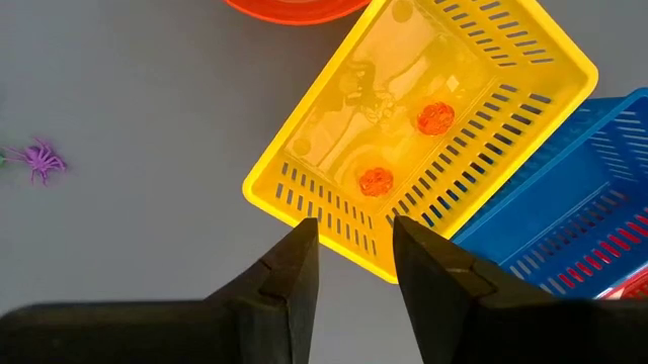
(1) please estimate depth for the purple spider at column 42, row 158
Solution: Approx. 20.4 cm
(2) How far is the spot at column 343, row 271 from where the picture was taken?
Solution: Approx. 25.9 cm
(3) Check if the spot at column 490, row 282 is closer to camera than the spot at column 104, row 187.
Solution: Yep
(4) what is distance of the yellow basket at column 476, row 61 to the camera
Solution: Approx. 20.3 cm
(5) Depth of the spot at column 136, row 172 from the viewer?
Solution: Approx. 21.4 cm
